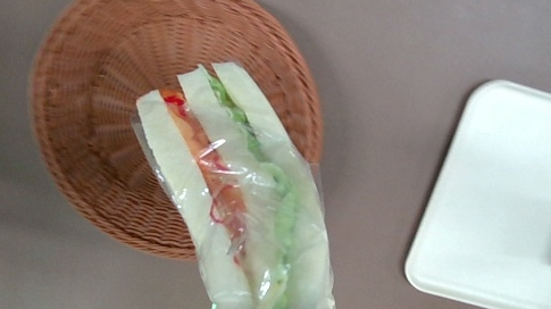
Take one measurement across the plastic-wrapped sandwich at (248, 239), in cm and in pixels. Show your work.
True size ~ 3.8 cm
Edge pixels: (197, 255), (322, 217)
Size in the image = sqrt((322 - 197)**2 + (255 - 217)**2) = 131 px
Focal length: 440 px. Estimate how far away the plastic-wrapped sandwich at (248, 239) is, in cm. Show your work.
Distance = focal length * true size / size in the image = 440 * 3.8 / 131 = 12.8 cm
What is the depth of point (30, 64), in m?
0.481
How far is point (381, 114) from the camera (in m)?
0.486
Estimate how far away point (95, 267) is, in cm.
55.9
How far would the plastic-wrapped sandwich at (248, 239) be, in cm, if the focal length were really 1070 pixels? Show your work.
Distance = focal length * true size / size in the image = 1070 * 3.8 / 131 = 31.0 cm
